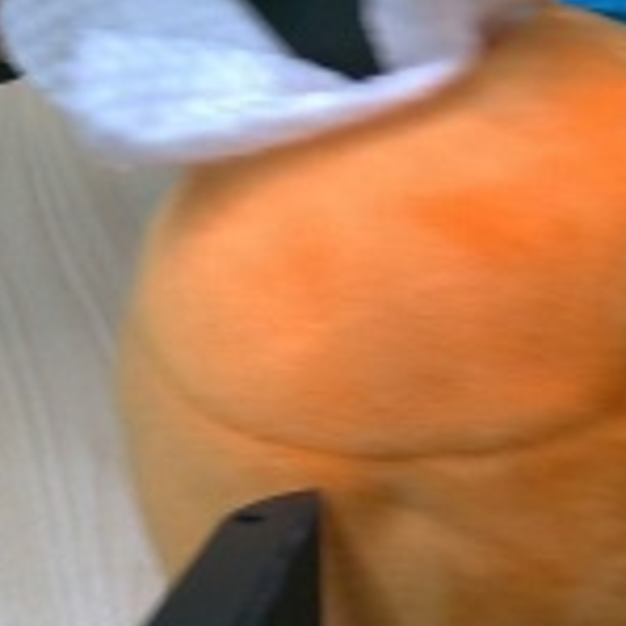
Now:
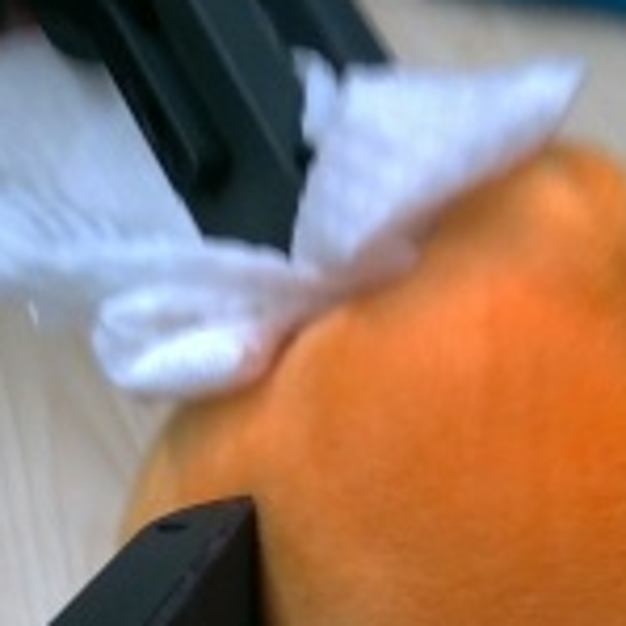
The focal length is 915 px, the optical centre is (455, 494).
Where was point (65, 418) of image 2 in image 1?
[109, 469]
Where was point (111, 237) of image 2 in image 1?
moved
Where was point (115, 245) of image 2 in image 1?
moved
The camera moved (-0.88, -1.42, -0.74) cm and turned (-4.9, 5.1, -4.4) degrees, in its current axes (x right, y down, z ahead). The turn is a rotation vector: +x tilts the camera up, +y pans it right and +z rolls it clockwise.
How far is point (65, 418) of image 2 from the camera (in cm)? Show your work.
In image 1: (109, 469)
Lens distortion: small
Without the rotation = (109, 469) rotated by (4.9, -5.1, 4.4) degrees = (16, 357)
Shift in y = 357 - 418 = -61 px
Pixels from centre = 357 - 494 = -137 px
Depth = (focal length × move down - pixels from centre × move ahead) / shift = (915 × (-1.42) - (-137) × (-0.74)) / (-61) = (-1299.3 - 101.38) / (-61) = -1400.68 / (-61) = 23.0 cm
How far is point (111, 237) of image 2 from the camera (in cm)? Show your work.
In image 1: it moved, so can't triangulate
Estimated depth ≈ 11.7 cm
